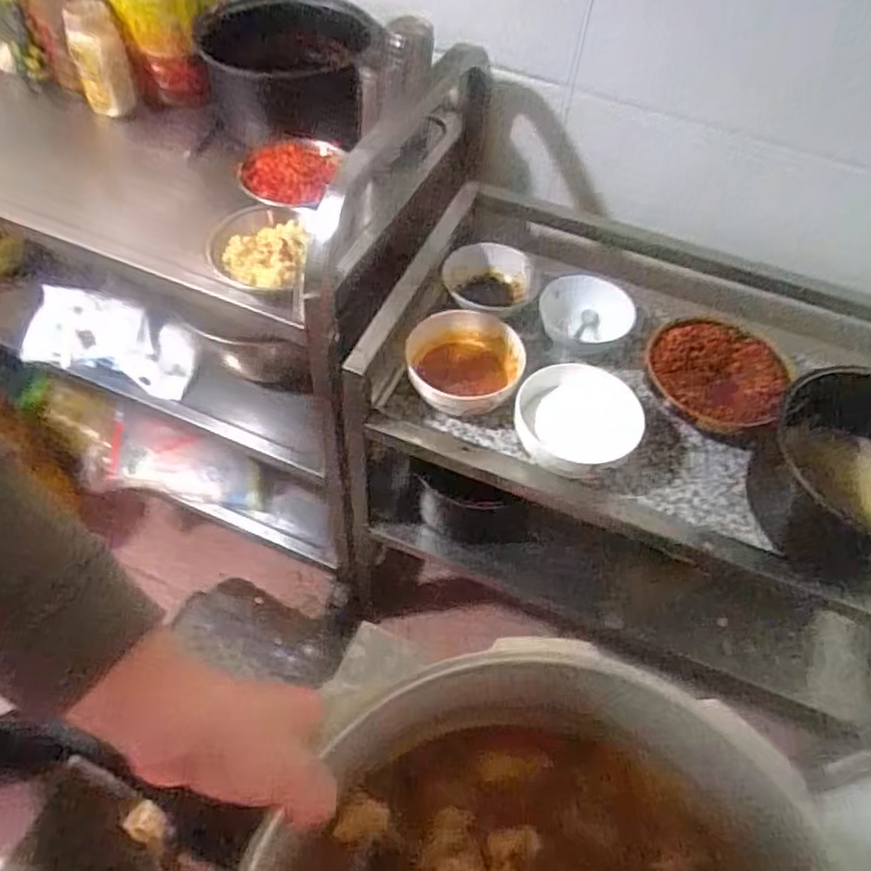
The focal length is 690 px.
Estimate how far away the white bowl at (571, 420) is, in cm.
84.7
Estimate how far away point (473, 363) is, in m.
0.848
